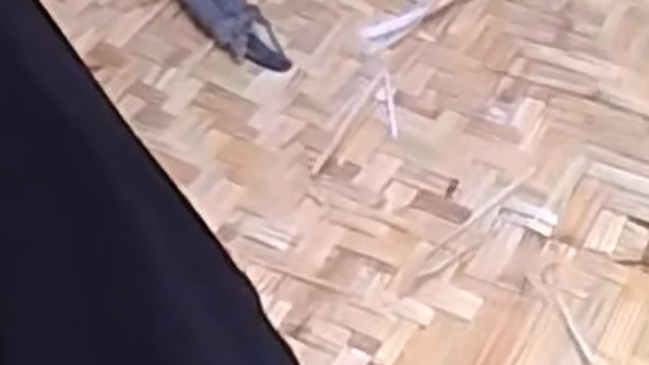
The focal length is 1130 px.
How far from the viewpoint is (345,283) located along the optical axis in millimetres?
811

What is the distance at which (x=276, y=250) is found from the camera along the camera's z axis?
0.841 metres

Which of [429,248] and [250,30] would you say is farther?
[250,30]

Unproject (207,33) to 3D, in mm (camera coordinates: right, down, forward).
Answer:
(-103, -132, 1013)

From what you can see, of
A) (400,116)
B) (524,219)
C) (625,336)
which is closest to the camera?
(625,336)

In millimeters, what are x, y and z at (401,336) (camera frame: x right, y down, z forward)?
(53, 106, 778)

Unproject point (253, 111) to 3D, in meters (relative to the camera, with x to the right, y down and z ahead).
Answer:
(-0.058, -0.059, 0.946)

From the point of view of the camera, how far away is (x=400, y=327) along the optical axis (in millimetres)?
784

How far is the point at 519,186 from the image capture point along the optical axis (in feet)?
2.838

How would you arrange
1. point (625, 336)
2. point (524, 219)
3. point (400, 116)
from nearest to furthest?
point (625, 336), point (524, 219), point (400, 116)

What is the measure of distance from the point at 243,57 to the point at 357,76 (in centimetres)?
10.3

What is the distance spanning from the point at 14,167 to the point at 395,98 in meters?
0.598

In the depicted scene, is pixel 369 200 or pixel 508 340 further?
pixel 369 200

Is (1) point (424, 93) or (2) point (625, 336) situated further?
(1) point (424, 93)

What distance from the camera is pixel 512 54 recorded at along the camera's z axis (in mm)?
977

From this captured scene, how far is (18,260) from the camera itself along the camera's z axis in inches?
15.46

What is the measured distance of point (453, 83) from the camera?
958mm

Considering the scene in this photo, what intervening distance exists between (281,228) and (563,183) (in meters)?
0.220

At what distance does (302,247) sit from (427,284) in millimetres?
101

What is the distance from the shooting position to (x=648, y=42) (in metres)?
0.975

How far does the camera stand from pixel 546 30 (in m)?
0.985

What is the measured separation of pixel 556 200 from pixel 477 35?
0.205 m

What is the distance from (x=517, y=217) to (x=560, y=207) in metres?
0.035
